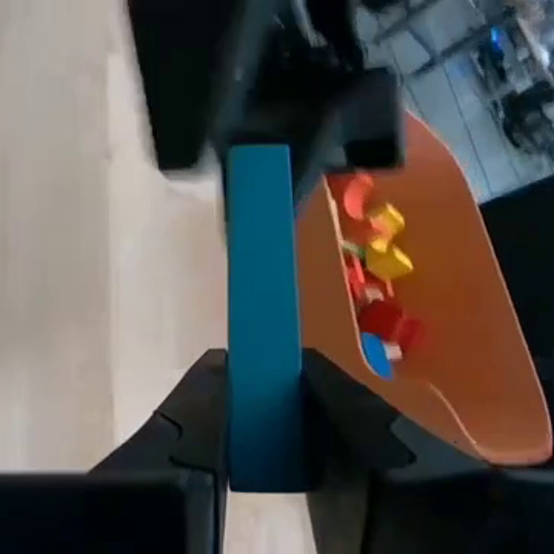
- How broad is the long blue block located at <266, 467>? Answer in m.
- About 0.013 metres.
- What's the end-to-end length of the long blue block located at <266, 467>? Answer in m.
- About 0.066 metres.
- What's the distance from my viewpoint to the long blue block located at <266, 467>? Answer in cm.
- About 8.4 centimetres.
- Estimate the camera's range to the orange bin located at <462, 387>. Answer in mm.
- About 420 millimetres.
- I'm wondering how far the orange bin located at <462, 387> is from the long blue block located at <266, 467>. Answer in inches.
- About 15.6 inches.
